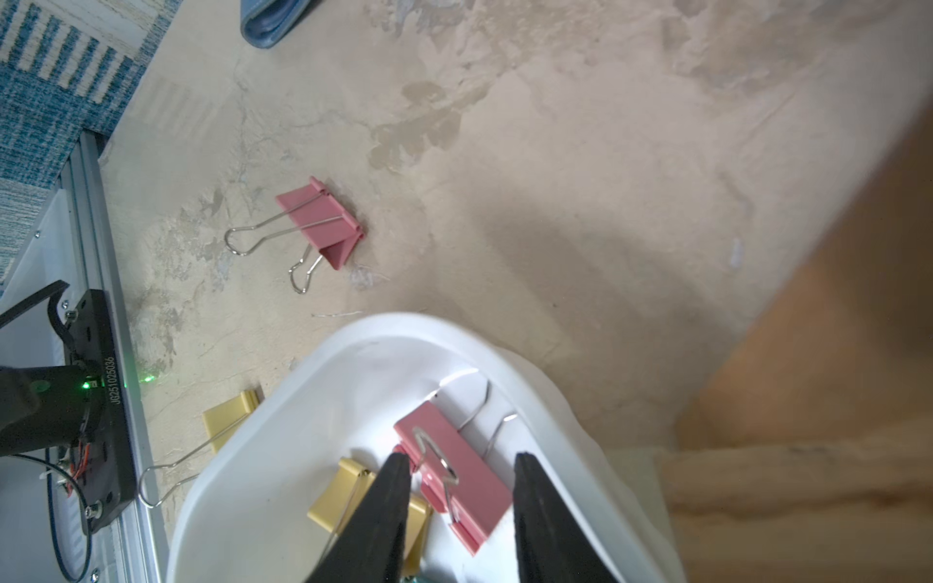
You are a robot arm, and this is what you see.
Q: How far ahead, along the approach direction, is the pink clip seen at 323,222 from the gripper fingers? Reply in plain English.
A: About 0.112 metres along the axis.
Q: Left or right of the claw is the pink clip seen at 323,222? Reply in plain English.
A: Left!
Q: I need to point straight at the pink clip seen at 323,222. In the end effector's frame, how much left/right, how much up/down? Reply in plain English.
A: The gripper should go 0.077 metres left and 0.038 metres up.
